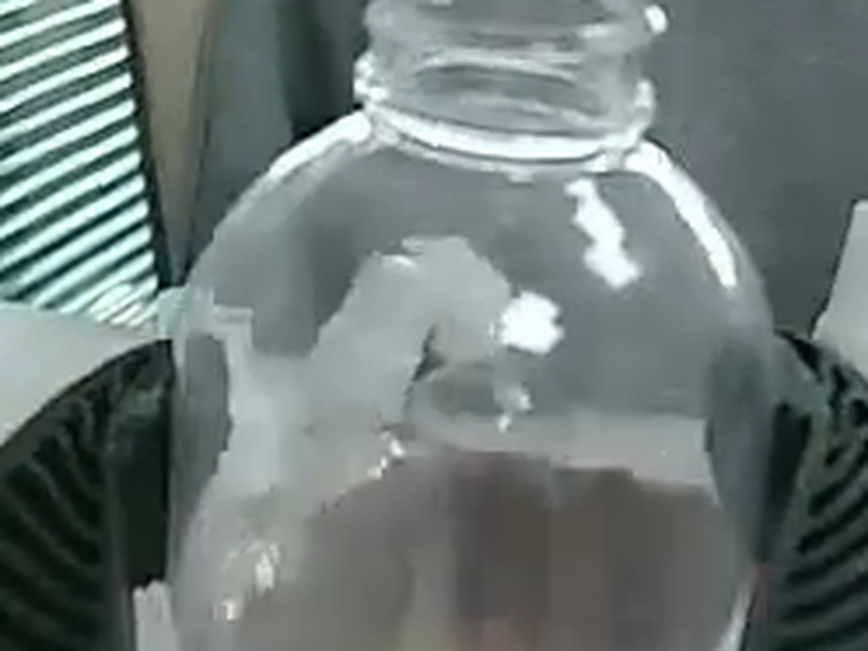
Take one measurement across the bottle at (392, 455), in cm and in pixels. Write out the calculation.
True size ≈ 4.6 cm
Edges: (178, 446), (761, 472)
Apparent size = sqrt((761 - 178)^2 + (472 - 446)^2) = 584 px
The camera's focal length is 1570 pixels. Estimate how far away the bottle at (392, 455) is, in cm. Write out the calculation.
Distance from the camera = focal length * true size / apparent size = 1570 * 4.6 / 584 = 12.4 cm
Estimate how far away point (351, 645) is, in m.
0.120
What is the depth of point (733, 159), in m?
0.505
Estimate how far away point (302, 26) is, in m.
0.591
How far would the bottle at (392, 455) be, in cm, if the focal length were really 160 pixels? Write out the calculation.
Distance from the camera = focal length * true size / apparent size = 160 * 4.6 / 584 = 1.3 cm
